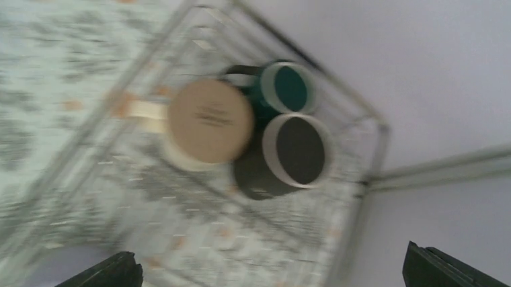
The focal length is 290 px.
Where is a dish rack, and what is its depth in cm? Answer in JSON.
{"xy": [245, 259], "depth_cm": 39.4}
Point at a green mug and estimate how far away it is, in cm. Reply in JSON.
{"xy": [280, 93], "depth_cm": 34.0}
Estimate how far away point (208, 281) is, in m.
0.37
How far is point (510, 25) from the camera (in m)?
0.25
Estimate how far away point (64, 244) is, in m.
0.31
